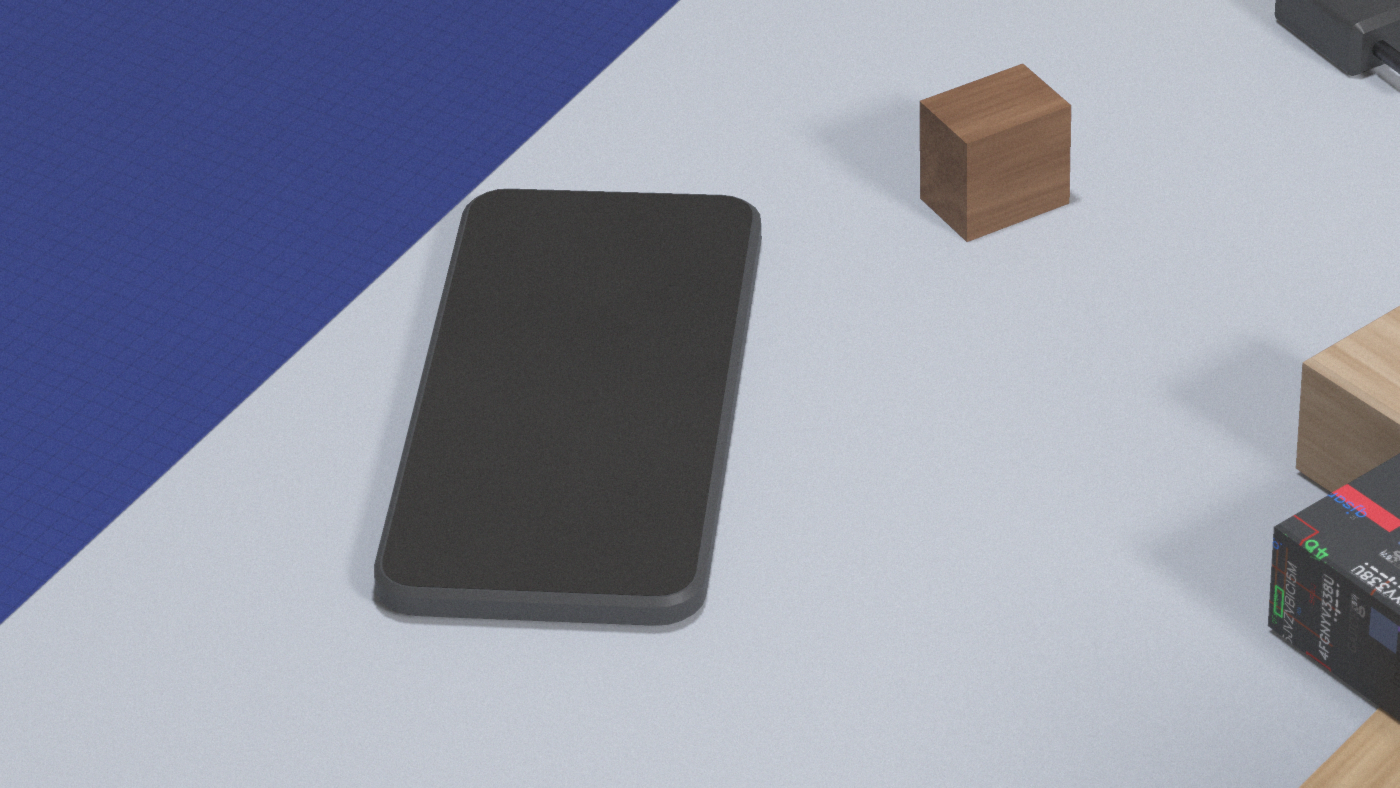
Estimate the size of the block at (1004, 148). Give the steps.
Real span ~ 3.9 cm
Edges: (920, 179), (1070, 125)
Span in the image = sqrt((1070 - 920)**2 + (179 - 125)**2) = 159 px
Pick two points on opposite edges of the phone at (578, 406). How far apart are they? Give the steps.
Real span ~ 7.3 cm
Edges: (420, 382), (731, 430)
Span in the image = sqrt((731 - 420)**2 + (430 - 382)**2) = 315 px
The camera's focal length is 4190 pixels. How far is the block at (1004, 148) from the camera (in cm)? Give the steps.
Distance = focal length * real span / span in the image = 4190 * 3.9 / 159 = 102.8 cm
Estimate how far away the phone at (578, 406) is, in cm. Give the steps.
Distance = focal length * real span / span in the image = 4190 * 7.3 / 315 = 97.1 cm
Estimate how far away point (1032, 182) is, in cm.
100.2
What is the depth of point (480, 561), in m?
0.90
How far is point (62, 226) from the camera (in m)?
2.44
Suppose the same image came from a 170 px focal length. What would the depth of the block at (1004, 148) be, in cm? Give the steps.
Distance = focal length * real span / span in the image = 170 * 3.9 / 159 = 4.2 cm
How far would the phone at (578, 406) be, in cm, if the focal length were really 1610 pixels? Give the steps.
Distance = focal length * real span / span in the image = 1610 * 7.3 / 315 = 37.3 cm
